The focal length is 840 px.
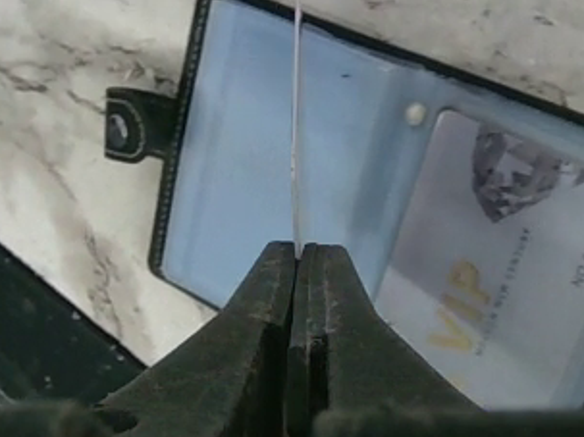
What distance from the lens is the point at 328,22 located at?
23.3cm

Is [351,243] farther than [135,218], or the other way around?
[135,218]

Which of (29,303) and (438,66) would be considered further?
(29,303)

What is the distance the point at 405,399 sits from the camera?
0.260ft

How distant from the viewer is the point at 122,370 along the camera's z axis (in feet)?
1.051

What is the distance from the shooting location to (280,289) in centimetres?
11.6

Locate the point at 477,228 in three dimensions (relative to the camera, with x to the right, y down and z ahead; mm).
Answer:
(48, 2, 215)

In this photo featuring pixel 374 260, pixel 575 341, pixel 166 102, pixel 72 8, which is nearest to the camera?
pixel 575 341

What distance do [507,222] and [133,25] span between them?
0.140 m

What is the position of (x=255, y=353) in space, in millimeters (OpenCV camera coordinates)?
(-4, 15, 93)

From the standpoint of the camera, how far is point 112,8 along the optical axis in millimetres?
277

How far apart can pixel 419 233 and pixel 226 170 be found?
0.066 m

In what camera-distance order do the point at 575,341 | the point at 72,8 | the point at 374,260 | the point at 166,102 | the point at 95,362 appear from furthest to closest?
1. the point at 95,362
2. the point at 72,8
3. the point at 166,102
4. the point at 374,260
5. the point at 575,341

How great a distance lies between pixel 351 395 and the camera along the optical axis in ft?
0.265

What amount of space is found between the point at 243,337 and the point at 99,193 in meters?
0.215

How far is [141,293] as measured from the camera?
0.993 ft

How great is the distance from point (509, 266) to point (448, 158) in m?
0.032

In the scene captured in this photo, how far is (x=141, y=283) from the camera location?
0.302 meters

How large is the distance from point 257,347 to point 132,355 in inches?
9.07

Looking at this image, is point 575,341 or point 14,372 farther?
point 14,372

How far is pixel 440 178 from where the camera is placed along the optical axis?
218 mm

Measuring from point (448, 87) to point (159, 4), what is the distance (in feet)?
0.342

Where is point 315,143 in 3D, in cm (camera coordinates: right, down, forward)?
(0.7, -2.2, 23.9)
